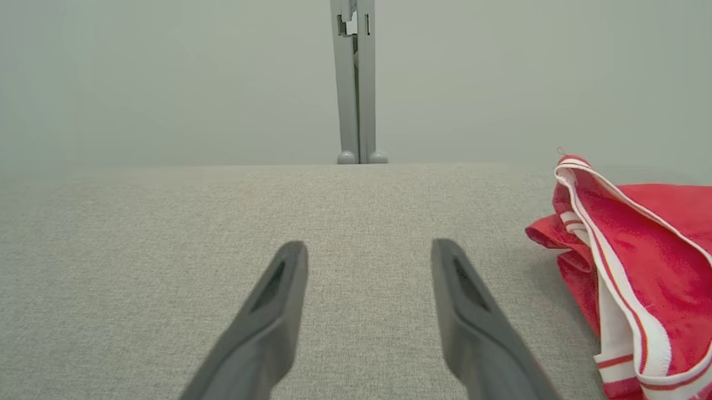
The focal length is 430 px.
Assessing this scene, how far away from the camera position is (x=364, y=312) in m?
0.312

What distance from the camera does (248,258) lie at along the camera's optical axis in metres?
0.370

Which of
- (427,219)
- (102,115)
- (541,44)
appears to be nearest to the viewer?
(427,219)

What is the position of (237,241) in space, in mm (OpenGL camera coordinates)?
(-108, -39, -393)

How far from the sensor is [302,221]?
1.375 ft

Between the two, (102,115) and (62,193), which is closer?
(62,193)

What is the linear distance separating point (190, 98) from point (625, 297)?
2.766 ft

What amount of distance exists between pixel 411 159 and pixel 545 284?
59.9 centimetres

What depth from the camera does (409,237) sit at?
389 millimetres

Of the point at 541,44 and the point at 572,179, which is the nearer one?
the point at 572,179

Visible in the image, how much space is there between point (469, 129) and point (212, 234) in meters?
0.612

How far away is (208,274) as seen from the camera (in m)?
0.354

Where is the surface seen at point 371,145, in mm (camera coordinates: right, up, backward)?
(32, 113, -903)

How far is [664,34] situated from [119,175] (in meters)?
0.895

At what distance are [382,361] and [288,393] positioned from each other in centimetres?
6.3

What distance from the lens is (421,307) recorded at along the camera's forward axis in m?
0.314

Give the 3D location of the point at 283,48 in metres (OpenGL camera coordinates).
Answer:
(-0.137, 0.285, -0.821)

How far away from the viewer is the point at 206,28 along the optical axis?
0.811 m

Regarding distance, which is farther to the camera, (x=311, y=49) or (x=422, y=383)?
(x=311, y=49)

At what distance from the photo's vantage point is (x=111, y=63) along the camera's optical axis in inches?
33.47

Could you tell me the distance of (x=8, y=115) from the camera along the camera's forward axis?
91.8 centimetres

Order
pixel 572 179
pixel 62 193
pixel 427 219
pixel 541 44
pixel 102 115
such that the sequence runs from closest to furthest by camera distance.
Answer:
pixel 572 179
pixel 427 219
pixel 62 193
pixel 541 44
pixel 102 115

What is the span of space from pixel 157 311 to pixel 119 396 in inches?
2.76
